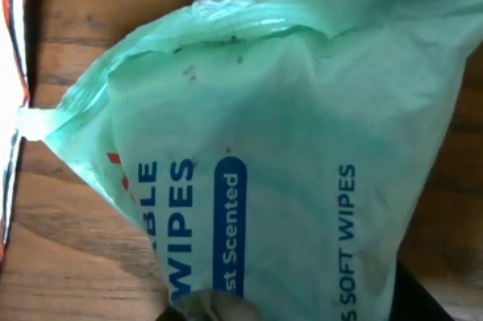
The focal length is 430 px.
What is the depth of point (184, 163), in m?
0.068
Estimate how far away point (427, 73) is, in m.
0.071
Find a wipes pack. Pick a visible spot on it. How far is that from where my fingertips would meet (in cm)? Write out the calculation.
Where the fingertips would meet: pixel (288, 283), depth ≈ 9.5 cm
Wipes pack: pixel (250, 124), depth ≈ 6.9 cm
Forward = object depth - fingertip depth = 6.9 - 9.5 = -2.6 cm
Right of the fingertips ≈ -0.6 cm
Down from the fingertips ≈ -3.5 cm
Distance = √(forward² + right² + down²) = √((-2.6)² + (-0.6)² + (-3.5)²) = 4.4 cm
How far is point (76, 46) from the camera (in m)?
0.102
